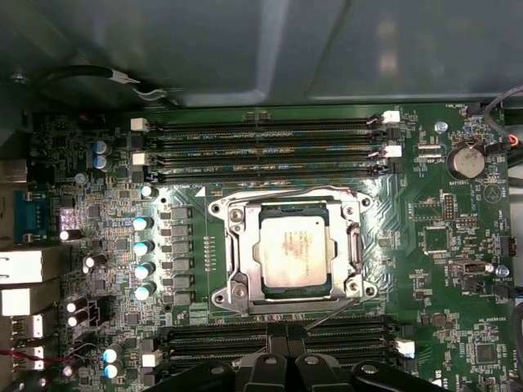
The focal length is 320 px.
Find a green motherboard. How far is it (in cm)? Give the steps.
Location: (414, 175)
Edge pixels: (73, 250), (513, 247)
Span in the image = √((513 − 73)² + (250 − 247)²) = 440 px
Physical span ≈ 27.4 cm
Depth = focal length × physical span ÷ span in the image = 320 × 27.4 ÷ 440 = 19.9 cm
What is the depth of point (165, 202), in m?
0.200
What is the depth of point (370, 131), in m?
0.202
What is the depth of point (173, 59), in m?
0.148
